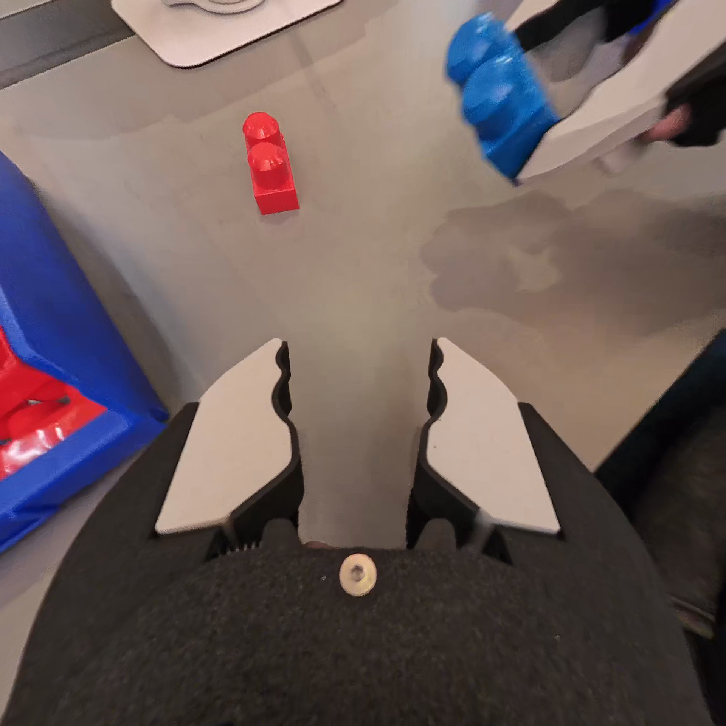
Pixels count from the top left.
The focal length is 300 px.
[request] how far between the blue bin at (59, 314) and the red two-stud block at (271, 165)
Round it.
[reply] 16cm
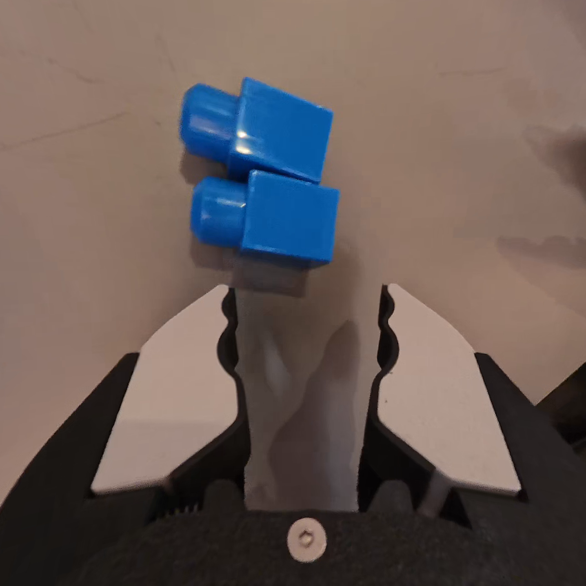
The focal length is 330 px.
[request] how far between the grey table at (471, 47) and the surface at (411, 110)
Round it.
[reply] 6cm
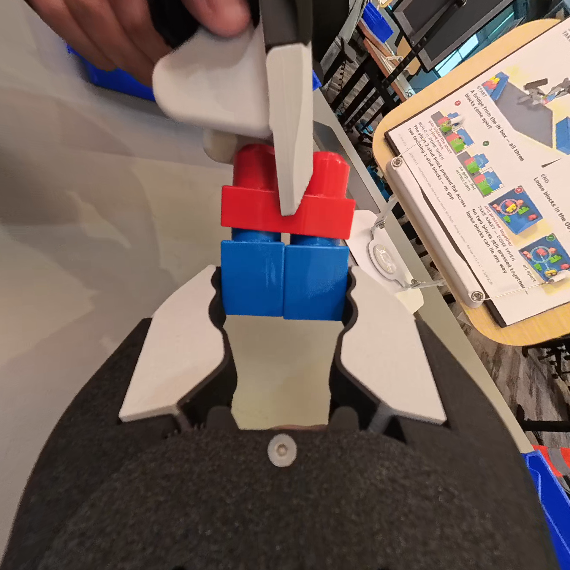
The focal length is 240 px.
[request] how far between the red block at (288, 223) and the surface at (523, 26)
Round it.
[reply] 43cm
